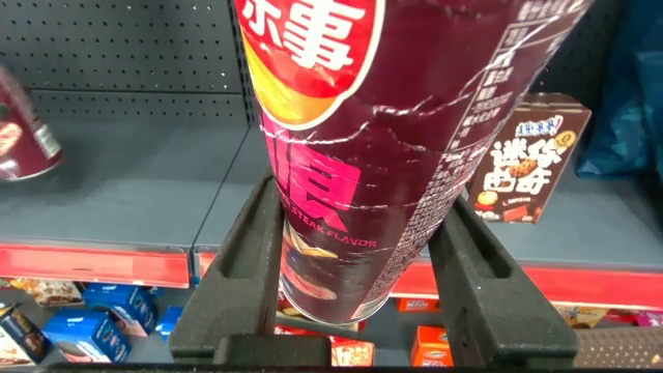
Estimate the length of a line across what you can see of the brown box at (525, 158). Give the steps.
Real size ≈ 15.0 cm
Opposite edges: (495, 219), (558, 93)
Apparent size = √((558 − 495)² + (219 − 93)²) = 141 px
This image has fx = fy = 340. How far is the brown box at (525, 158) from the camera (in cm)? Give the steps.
Depth = focal length × real size / apparent size = 340 × 15.0 / 141 = 36.2 cm
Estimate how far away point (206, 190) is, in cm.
46.1
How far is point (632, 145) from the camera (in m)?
0.429
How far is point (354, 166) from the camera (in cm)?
6.5
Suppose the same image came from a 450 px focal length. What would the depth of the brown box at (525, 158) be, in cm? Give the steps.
Depth = focal length × real size / apparent size = 450 × 15.0 / 141 = 47.9 cm
